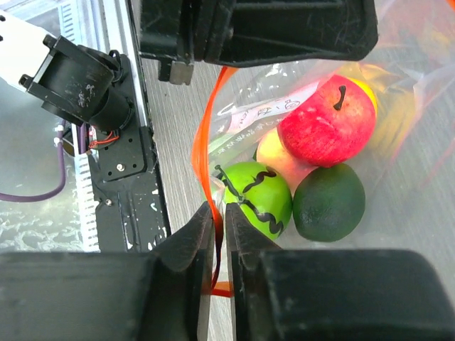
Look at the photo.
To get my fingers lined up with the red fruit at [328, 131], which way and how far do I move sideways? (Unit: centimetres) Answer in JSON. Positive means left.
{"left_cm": -8.8}

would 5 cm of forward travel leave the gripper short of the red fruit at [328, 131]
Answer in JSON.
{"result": true}

